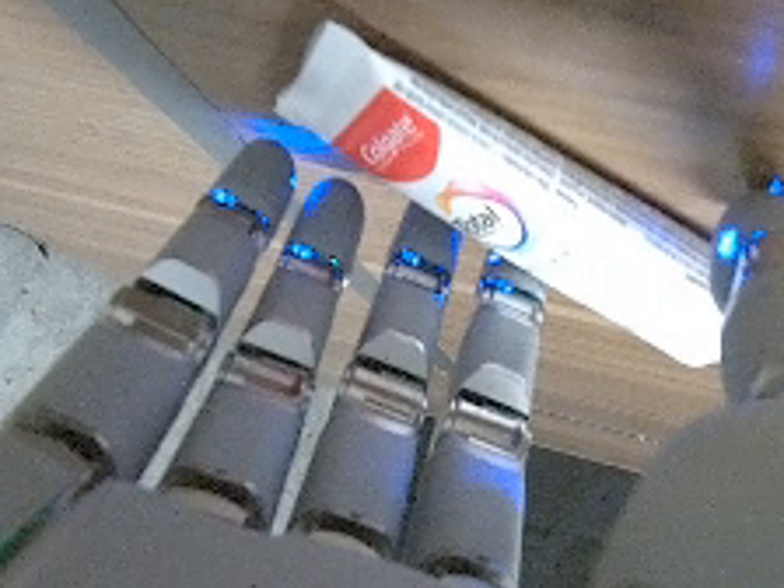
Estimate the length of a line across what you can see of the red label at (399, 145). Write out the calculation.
Real size ≈ 1.5 cm
Opposite edges: (360, 117), (431, 168)
Apparent size = √((431 - 360)² + (168 - 117)²) = 87 px
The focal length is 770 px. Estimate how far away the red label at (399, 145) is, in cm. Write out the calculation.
Depth = focal length × real size / apparent size = 770 × 1.5 / 87 = 13.3 cm
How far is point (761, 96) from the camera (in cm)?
11.7
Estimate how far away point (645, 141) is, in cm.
13.9
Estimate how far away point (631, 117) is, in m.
0.13
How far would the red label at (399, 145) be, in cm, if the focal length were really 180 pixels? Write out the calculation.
Depth = focal length × real size / apparent size = 180 × 1.5 / 87 = 3.1 cm
